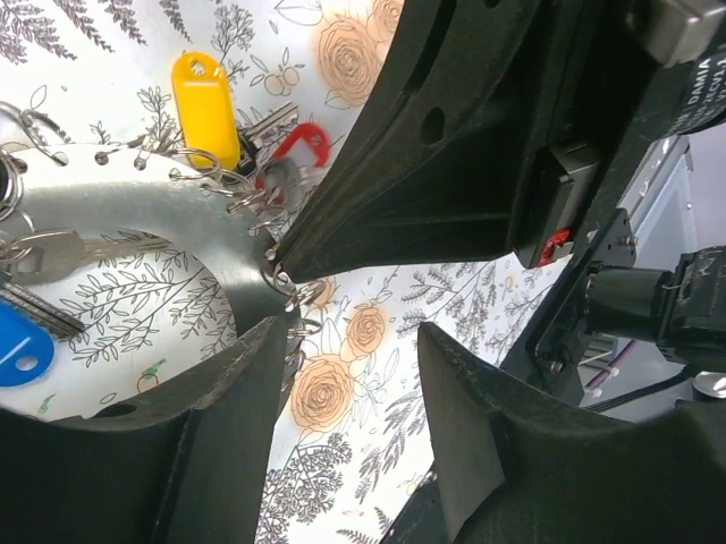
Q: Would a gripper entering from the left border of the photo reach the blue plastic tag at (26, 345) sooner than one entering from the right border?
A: Yes
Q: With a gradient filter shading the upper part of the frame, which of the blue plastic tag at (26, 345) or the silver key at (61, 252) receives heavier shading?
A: The silver key
